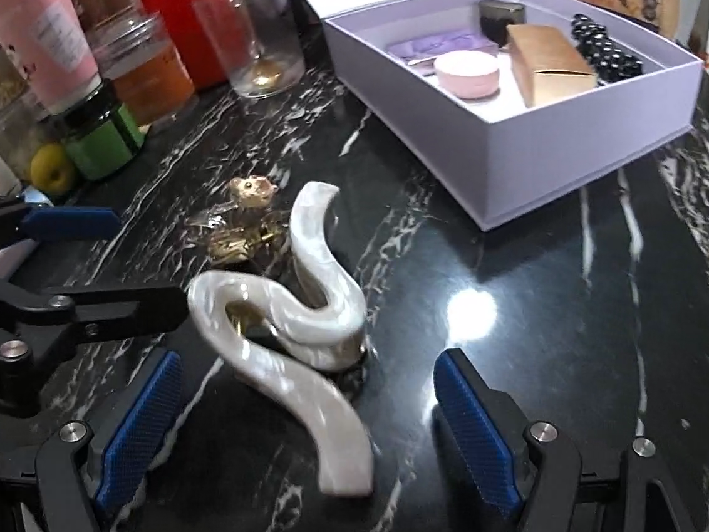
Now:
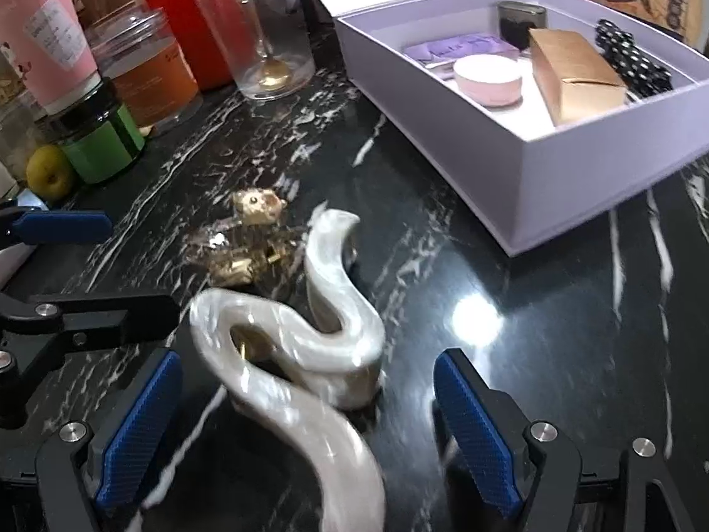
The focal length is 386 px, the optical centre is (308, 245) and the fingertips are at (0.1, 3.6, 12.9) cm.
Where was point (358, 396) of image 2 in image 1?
[345, 361]
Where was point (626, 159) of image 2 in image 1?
[595, 141]
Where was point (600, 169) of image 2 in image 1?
[570, 151]
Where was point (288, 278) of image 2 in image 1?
[280, 256]
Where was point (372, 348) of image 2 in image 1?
[354, 318]
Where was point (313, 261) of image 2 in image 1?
[298, 236]
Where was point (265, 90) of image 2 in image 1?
[258, 89]
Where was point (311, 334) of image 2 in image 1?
[300, 309]
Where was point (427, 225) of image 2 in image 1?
[408, 206]
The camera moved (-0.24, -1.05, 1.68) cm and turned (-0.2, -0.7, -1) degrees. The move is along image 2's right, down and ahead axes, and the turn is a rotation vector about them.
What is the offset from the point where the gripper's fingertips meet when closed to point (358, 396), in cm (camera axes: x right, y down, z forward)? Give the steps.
In image 1: (345, 361)
Lens distortion: too large to triangulate
Depth ≈ 12.1 cm
Right of the camera ≈ 1.7 cm
Down from the camera ≈ 5.0 cm
Offset = (right, down, depth) - fingertips = (1.7, 5.0, 12.1) - (0.1, 3.6, 12.9) = (1.6, 1.4, -0.8) cm
If I closed now, would that point be between the fingertips? maybe
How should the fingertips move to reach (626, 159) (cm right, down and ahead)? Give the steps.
In image 1: (595, 141)
Lens distortion: too large to triangulate
Depth ≈ 13.3 cm
Right of the camera ≈ 14.9 cm
Down from the camera ≈ -4.1 cm
Offset = (right, down, depth) - fingertips = (14.9, -4.1, 13.3) - (0.1, 3.6, 12.9) = (14.8, -7.7, 0.4) cm
If I closed now, would that point be between the fingertips? no
